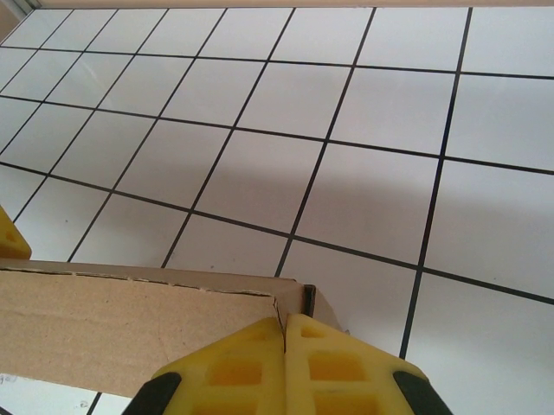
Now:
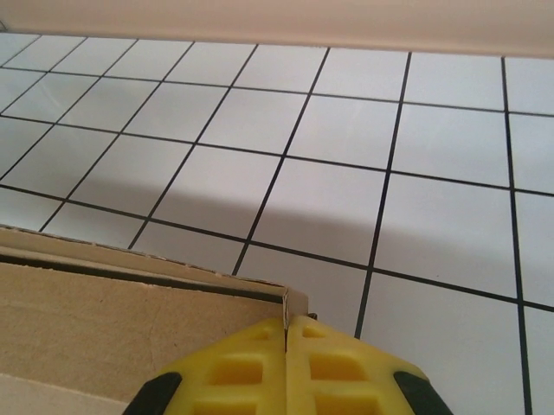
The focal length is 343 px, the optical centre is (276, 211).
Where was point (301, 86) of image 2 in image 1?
[344, 57]
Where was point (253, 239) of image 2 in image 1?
[296, 233]
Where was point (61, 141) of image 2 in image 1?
[103, 127]
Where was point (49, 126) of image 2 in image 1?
[90, 112]
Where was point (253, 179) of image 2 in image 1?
[295, 167]
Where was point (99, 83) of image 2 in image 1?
[133, 62]
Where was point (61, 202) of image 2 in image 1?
[108, 194]
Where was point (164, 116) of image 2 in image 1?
[201, 97]
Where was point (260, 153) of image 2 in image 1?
[302, 138]
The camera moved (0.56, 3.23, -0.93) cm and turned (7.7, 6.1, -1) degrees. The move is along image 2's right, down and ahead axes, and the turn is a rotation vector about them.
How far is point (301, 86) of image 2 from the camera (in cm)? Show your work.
In image 1: (344, 57)
Lens distortion: small
With the camera's turn undone = (344, 57) rotated by (-7.7, -6.1, 1) degrees = (306, 112)
Shift in y = 112 - 86 = 26 px
Pixels from centre = 112 - 211 = -99 px
Depth = (focal length · move down - pixels from centre · move ahead) / shift = (343 · 3.23 - (-99) · (-0.93)) / 26 = (1107.89 - 92.07) / 26 = 1015.82 / 26 = 39.1 cm
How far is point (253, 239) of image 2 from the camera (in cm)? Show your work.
In image 1: (296, 233)
Lens distortion: small
With the camera's turn undone = (296, 233) rotated by (-7.7, -6.1, 1) degrees = (259, 280)
Shift in y = 280 - 239 = 41 px
Pixels from centre = 280 - 211 = 69 px
Depth = (focal length · move down - pixels from centre · move ahead) / shift = (343 · 3.23 - 69 · (-0.93)) / 41 = (1107.89 - (-64.17)) / 41 = 1172.06 / 41 = 28.6 cm
